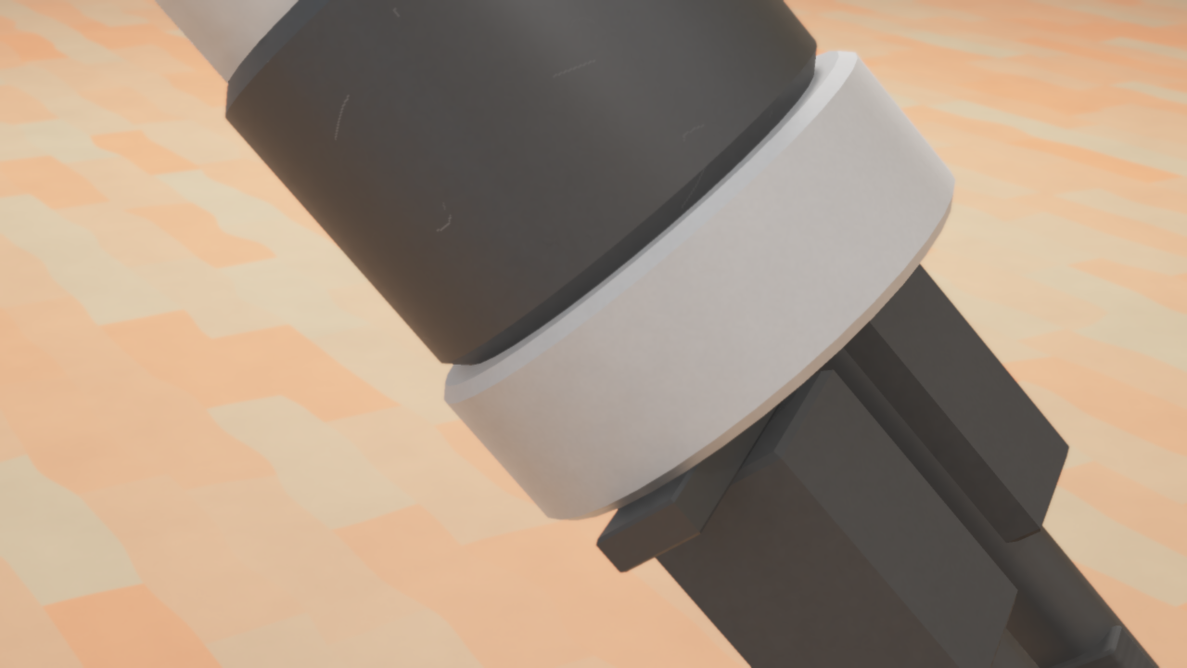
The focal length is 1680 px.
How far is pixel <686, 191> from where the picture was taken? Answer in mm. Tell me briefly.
Pixel <686, 191> appears at a camera distance of 211 millimetres.
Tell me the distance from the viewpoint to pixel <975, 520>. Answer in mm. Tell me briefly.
Pixel <975, 520> lies at roughly 256 millimetres from the camera.
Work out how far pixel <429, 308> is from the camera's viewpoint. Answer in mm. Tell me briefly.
In camera coordinates, pixel <429, 308> has a depth of 225 millimetres.
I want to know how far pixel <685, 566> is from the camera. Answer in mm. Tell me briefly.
Pixel <685, 566> is at a depth of 236 millimetres.
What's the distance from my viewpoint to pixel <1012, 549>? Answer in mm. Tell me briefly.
Relative to the camera, pixel <1012, 549> sits at a depth of 257 millimetres.
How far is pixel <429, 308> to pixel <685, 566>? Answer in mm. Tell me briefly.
The real-world distance between pixel <429, 308> and pixel <685, 566> is approximately 51 millimetres.
